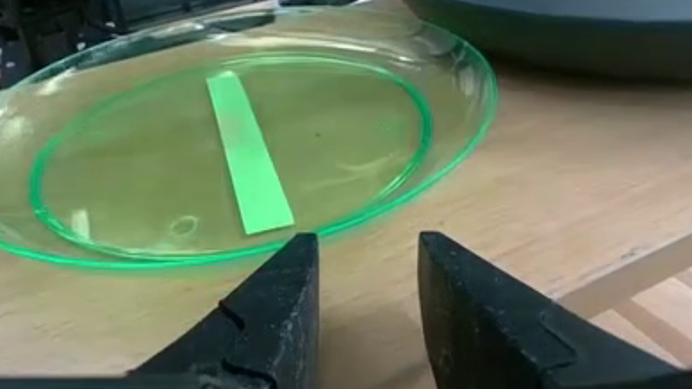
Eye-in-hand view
| camera-to-point (564, 54) distance | 0.182 m. |
| camera-to-point (150, 238) distance | 0.150 m. |
| camera-to-point (420, 357) distance | 0.110 m. |
| camera-to-point (330, 172) distance | 0.167 m. |
